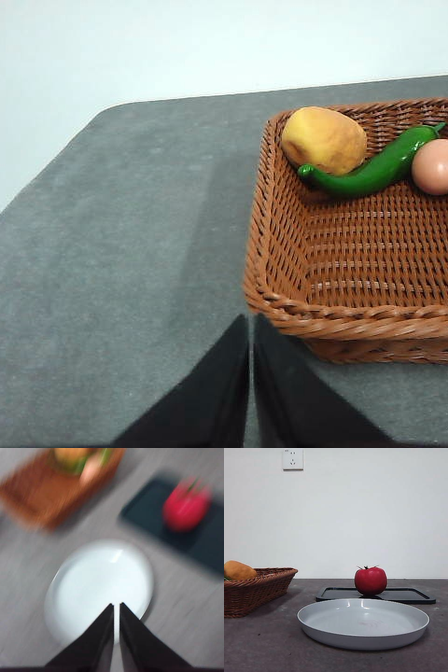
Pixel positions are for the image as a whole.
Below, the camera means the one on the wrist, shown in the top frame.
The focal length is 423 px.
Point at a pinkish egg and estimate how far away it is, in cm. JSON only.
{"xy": [440, 165], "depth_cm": 34.5}
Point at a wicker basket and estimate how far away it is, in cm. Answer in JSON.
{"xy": [394, 327], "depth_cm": 19.2}
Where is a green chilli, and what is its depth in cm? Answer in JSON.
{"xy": [371, 168], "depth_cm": 36.8}
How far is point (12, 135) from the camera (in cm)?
74.0
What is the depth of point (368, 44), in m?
0.661
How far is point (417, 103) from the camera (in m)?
0.412
